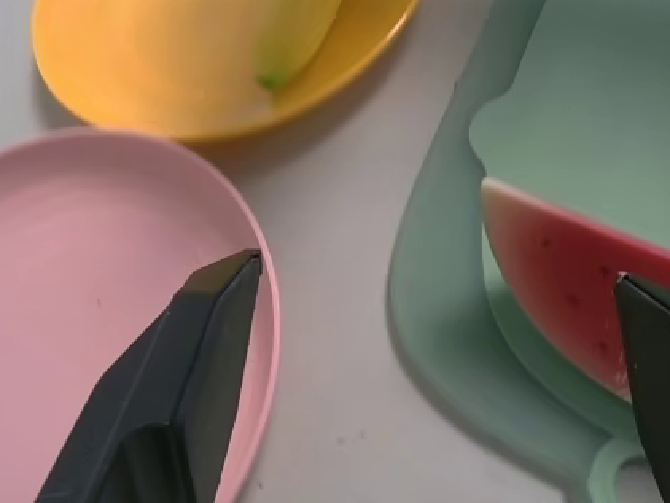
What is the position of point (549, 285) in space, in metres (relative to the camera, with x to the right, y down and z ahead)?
(0.056, 0.009, 0.158)

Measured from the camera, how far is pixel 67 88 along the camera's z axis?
0.312 m

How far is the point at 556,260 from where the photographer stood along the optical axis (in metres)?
0.152

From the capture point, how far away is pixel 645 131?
23.4 centimetres

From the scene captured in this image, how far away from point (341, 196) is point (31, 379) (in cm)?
14.7

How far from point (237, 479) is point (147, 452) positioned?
0.144 metres

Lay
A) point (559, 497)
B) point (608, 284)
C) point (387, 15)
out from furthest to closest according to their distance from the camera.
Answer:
1. point (387, 15)
2. point (559, 497)
3. point (608, 284)

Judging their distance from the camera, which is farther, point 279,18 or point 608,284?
point 279,18

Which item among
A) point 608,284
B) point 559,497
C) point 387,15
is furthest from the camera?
point 387,15

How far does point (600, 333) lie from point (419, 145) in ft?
0.425

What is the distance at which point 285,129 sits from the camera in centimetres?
28.4

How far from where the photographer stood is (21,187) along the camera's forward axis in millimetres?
290

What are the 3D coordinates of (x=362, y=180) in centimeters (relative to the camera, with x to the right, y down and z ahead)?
(1.2, -3.0, 26.5)

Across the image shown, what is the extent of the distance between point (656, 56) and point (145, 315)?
0.235m

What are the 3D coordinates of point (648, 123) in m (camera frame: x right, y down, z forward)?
(0.122, -0.050, 0.235)

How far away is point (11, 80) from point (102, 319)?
16.5 centimetres

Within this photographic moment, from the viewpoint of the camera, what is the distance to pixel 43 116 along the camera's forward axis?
0.332 metres

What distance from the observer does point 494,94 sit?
0.858 ft

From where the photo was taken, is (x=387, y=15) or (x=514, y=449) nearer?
(x=514, y=449)

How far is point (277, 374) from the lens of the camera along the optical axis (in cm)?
23.8

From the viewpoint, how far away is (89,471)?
0.242 ft

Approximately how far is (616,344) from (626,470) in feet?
0.178

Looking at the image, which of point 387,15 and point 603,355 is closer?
point 603,355
